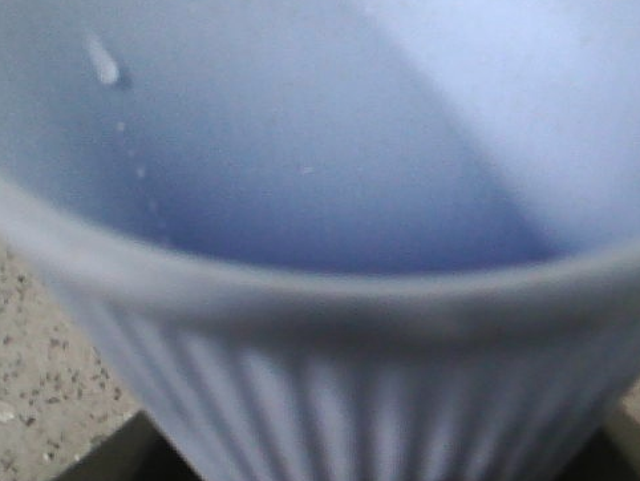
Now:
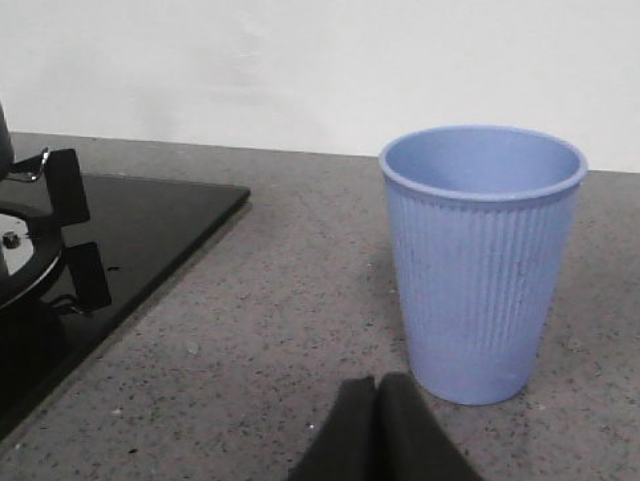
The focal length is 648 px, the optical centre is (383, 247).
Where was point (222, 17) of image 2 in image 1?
out of view
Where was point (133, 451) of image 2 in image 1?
out of view
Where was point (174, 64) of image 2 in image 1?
out of view
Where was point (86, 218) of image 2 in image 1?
out of view
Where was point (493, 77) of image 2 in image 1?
out of view
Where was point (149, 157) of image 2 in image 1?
out of view
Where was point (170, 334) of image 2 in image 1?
out of view
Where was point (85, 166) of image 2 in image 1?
out of view
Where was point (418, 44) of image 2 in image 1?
out of view
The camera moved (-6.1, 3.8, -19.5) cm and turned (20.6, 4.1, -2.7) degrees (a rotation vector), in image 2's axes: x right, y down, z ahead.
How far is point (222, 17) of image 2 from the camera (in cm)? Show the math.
Same point in image 1: out of view, so can't triangulate
Estimated depth ≈ 53.9 cm
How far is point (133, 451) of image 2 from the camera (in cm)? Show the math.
Same point in image 1: out of view, so can't triangulate
Estimated depth ≈ 26.8 cm
